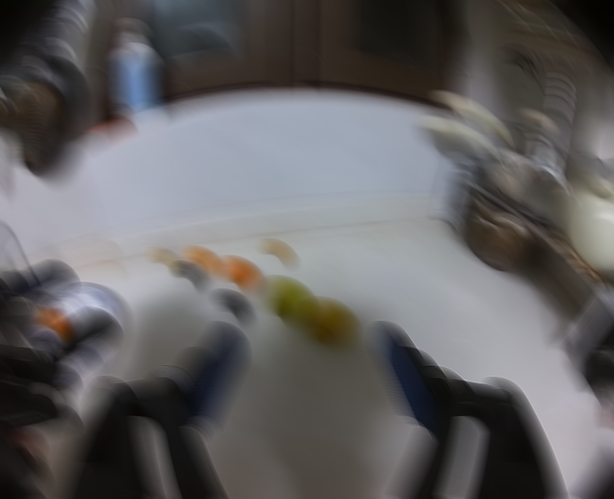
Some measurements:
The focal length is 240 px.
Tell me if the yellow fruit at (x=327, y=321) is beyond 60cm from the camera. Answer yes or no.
No.
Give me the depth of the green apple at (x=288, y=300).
Approx. 25.7cm.
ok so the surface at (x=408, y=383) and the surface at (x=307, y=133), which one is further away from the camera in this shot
The surface at (x=307, y=133).
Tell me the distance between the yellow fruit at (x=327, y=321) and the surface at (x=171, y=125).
Approx. 34.4cm.
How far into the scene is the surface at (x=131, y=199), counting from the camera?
Approx. 30.8cm.
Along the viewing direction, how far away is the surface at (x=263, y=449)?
Approx. 16.2cm.
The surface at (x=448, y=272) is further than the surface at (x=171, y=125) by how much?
Approx. 9.1cm.
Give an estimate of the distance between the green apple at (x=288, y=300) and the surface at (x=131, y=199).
Approx. 32.1cm.
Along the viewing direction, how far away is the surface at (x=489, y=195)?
Approx. 32.2cm.
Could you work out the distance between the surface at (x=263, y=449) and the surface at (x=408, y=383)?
Approx. 16.8cm.
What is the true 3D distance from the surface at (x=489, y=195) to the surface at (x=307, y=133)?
Approx. 33.4cm.
